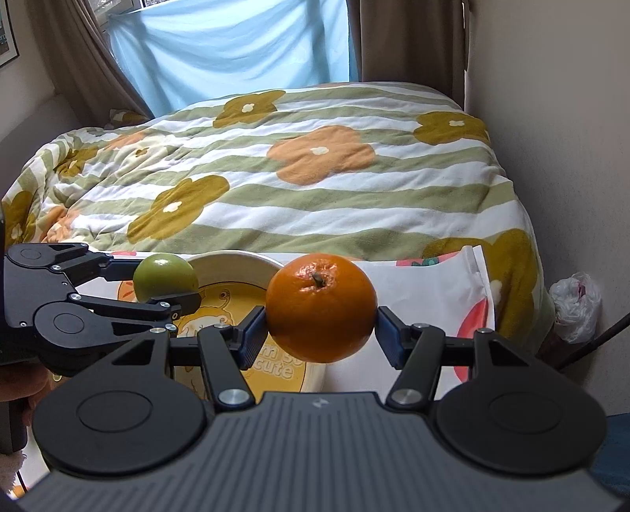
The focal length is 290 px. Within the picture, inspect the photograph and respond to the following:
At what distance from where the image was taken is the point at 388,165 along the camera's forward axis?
2.253ft

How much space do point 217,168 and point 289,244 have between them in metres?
0.366

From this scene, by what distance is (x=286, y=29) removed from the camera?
1.135m

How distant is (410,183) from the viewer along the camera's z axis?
62.9 centimetres

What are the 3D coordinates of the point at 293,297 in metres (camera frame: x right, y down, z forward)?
(-0.011, 0.023, 0.123)

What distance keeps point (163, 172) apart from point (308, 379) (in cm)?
88.6

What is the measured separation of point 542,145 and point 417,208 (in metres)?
0.474

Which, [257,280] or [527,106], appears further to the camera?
[527,106]

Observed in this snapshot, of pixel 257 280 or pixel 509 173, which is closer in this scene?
pixel 257 280

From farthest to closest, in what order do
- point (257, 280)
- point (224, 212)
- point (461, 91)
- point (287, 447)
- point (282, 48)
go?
point (282, 48)
point (461, 91)
point (224, 212)
point (257, 280)
point (287, 447)

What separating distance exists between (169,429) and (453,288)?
24.4 centimetres

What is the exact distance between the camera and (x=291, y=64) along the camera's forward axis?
1.266 meters

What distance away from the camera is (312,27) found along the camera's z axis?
112.7 centimetres

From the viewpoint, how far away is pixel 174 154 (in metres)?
0.918

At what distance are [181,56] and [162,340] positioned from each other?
5.440ft

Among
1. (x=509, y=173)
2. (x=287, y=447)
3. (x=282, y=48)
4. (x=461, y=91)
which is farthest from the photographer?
(x=282, y=48)

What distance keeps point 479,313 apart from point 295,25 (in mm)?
1441

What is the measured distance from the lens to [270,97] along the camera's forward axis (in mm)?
1029

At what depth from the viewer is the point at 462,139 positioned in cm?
68.4

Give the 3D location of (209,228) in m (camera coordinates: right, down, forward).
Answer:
(-0.233, -0.029, 0.598)

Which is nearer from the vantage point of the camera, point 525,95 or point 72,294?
point 72,294

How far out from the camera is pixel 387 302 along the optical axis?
10.01 inches

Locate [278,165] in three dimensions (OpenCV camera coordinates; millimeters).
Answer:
(-104, -198, 737)
